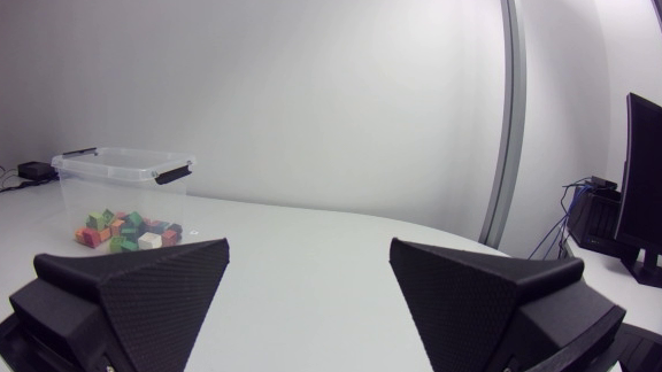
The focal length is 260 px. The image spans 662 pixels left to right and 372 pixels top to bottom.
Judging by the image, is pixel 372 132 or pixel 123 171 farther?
pixel 372 132

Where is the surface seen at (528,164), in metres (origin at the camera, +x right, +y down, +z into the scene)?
(0.802, -0.078, 0.838)

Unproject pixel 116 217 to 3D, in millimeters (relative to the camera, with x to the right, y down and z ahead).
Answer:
(-345, 55, 317)

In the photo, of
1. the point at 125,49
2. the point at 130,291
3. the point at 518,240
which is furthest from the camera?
the point at 518,240

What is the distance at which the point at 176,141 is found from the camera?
28.93 inches

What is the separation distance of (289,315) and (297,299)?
40mm

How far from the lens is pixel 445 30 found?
0.722 meters

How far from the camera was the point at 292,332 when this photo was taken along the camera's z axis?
0.973ft

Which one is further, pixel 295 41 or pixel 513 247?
pixel 513 247

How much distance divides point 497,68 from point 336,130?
67.0 centimetres

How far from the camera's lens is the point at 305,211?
0.773 metres

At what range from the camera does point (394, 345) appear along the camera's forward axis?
0.288m

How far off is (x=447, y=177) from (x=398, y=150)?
8.25 inches

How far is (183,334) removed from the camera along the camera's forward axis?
0.222ft

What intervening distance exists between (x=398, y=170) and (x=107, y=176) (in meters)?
0.766

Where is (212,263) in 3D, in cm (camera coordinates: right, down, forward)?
(-4.6, 3.1, 9.2)

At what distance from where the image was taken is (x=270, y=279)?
1.339 ft

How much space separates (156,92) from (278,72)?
423 mm

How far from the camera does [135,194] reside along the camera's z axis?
0.994ft

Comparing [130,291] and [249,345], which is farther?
[249,345]

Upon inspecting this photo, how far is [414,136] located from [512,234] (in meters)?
0.630

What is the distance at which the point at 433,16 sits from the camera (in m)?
0.707

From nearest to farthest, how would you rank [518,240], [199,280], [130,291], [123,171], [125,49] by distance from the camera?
[130,291] → [199,280] → [123,171] → [125,49] → [518,240]
